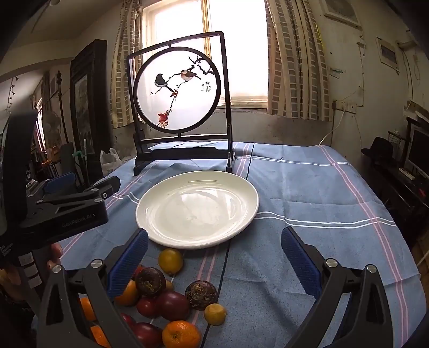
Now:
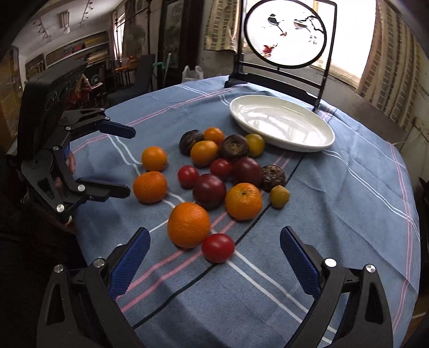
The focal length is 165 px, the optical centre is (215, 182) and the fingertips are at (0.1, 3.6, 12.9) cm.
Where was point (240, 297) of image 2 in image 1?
out of view
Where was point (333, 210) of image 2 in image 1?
[281, 294]
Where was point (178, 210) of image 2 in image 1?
out of view
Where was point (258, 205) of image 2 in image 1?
[195, 340]
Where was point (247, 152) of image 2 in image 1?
[163, 284]
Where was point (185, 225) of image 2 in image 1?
out of view
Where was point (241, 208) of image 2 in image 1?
out of view
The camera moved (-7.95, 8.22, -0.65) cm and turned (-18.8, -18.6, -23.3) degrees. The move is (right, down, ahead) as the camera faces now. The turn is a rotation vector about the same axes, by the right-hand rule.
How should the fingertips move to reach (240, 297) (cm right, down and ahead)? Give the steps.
Same point in image 1: out of view, so can't triangulate
Estimated depth ~ 12.3 cm
Right of the camera ~ 2.3 cm
Down from the camera ~ 10.5 cm
Offset = (right, down, depth) - fingertips = (2.3, 10.5, 12.3) - (0.1, 3.6, 12.9) = (2.2, 6.9, -0.6) cm
Between the fingers? no
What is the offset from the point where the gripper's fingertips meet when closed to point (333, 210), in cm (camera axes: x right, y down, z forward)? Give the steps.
Same point in image 1: (281, 294)
Lens distortion: too large to triangulate
Estimated depth ~ 18.7 cm
Right of the camera ~ 16.5 cm
Down from the camera ~ 4.0 cm
Offset = (right, down, depth) - fingertips = (16.5, 4.0, 18.7) - (0.1, 3.6, 12.9) = (16.4, 0.4, 5.8) cm
Between the fingers? no
